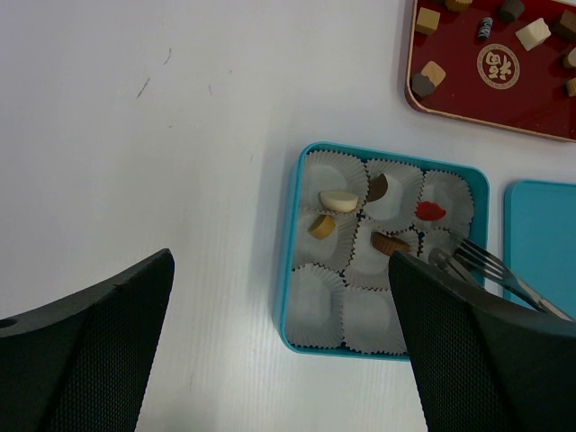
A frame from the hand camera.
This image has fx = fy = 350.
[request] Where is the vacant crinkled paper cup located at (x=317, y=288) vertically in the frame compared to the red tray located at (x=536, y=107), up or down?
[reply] Down
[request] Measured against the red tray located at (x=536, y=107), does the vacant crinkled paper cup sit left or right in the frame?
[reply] Left
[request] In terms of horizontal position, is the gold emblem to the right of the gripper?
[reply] Yes
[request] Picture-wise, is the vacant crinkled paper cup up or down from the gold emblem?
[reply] Down
